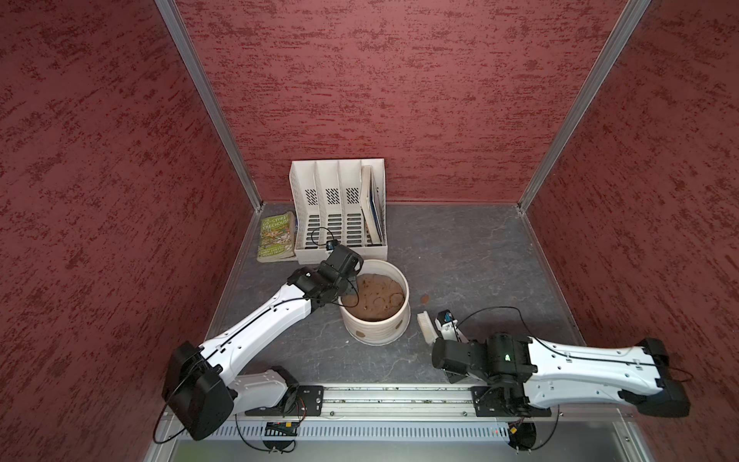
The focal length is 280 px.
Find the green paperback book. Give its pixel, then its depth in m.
(276, 243), 1.048 m
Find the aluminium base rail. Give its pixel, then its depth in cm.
(340, 403), 76.4 cm
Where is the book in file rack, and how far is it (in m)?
(372, 197), 0.906 m
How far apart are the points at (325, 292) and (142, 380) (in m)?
0.528
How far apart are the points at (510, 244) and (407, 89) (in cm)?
69.7
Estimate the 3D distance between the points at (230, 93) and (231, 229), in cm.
48.0
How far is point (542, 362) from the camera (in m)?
0.466
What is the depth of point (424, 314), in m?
0.791
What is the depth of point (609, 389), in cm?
51.1
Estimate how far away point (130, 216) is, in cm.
63.0
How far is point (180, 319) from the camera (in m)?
0.788
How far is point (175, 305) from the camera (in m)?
0.768
